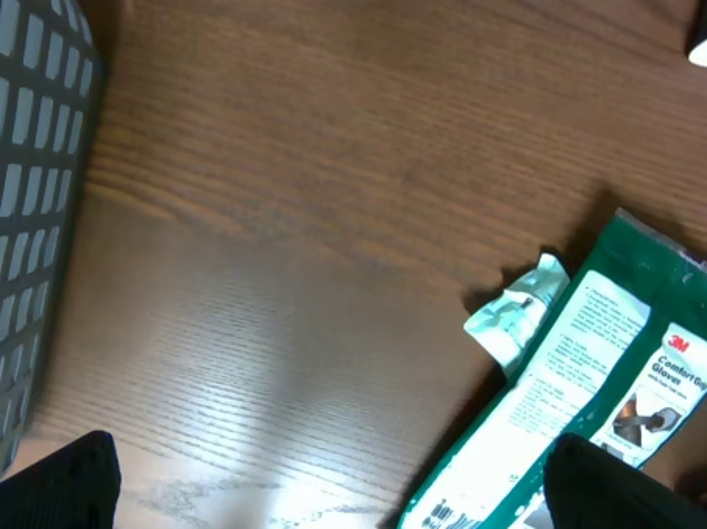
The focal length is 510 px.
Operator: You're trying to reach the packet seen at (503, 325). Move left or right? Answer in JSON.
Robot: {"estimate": "right"}
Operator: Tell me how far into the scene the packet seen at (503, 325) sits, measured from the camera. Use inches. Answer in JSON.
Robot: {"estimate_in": 14.0}
